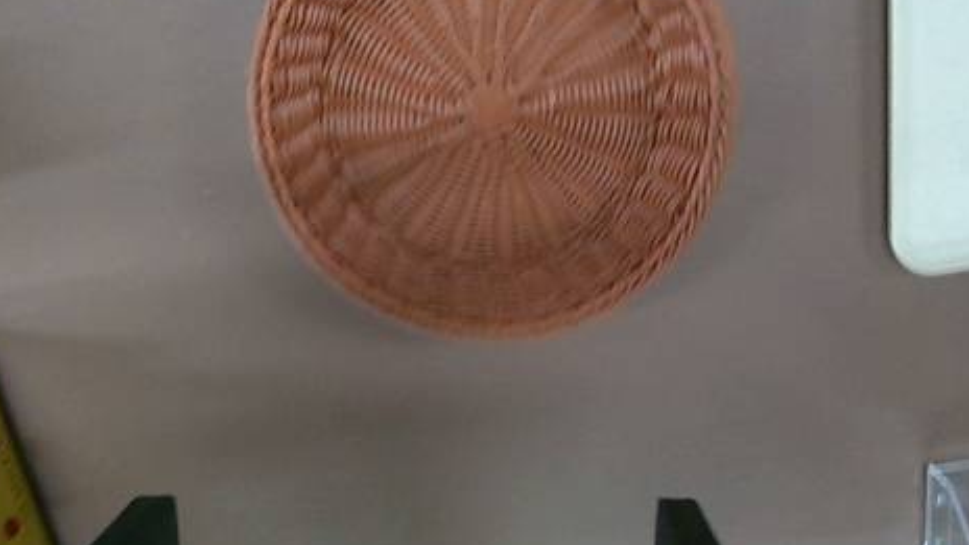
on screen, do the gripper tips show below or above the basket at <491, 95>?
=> below
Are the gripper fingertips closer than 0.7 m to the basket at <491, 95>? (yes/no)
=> yes
